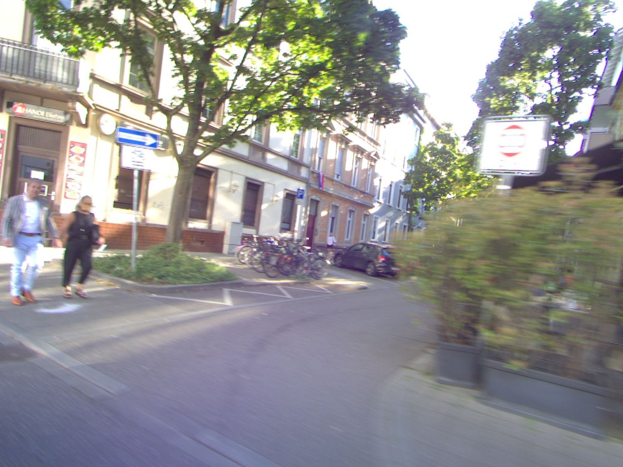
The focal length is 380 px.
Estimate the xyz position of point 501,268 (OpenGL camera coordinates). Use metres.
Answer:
(1.88, -0.33, -3.77)

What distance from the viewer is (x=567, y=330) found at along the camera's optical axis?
3652mm

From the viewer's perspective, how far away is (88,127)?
11.7 m

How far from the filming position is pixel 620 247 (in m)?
2.93

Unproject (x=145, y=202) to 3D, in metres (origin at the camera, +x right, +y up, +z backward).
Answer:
(-5.77, 1.03, -13.48)

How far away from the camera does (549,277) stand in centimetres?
327

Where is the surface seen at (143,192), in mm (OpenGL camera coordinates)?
(-5835, 1361, -13474)

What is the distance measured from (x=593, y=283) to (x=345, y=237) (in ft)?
78.6

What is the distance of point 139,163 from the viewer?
7.84 metres

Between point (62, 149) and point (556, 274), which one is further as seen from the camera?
point (62, 149)

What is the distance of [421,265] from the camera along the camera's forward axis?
4.37 meters

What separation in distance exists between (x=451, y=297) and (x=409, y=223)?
35.2 meters

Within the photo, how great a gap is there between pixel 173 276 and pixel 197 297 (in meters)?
0.92

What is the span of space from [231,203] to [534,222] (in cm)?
1483

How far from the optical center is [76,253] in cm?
605

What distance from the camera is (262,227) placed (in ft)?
62.6

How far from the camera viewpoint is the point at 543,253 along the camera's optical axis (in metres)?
3.54

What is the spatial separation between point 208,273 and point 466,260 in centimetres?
617

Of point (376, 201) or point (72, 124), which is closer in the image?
point (72, 124)

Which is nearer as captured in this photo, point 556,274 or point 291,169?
point 556,274

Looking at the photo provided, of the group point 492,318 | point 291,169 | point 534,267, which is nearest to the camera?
point 534,267

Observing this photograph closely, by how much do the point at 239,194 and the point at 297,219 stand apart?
193 inches

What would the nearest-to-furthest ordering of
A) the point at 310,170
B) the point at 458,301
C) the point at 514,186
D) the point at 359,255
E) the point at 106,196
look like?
the point at 458,301 < the point at 514,186 < the point at 106,196 < the point at 359,255 < the point at 310,170
